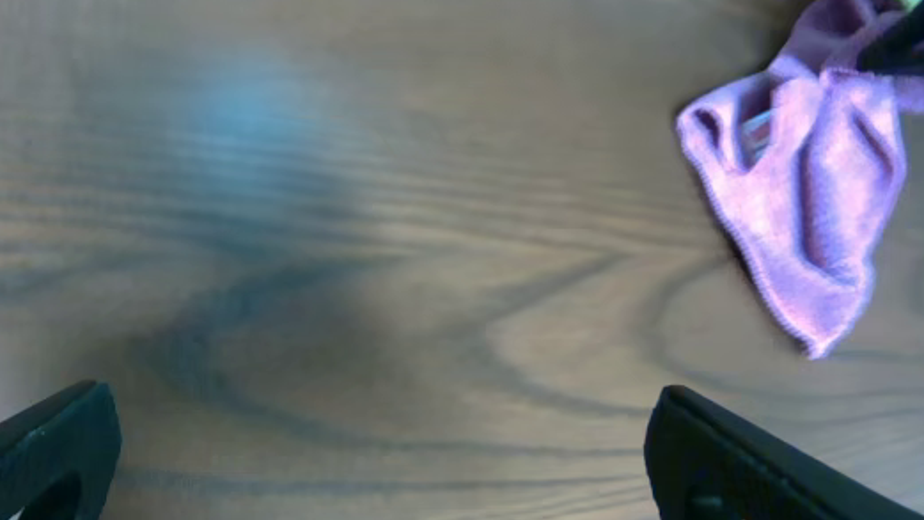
1. In this wrist-cam shot, is the cloth at (804, 196) on the left or the right side of the fingers? Reply in plain English.
Pretty sure it's right.
2. If the end effector travels 40 centimetres straight along where it's pointed, does it stop short of the cloth at (804, 196)? Return a boolean.
False
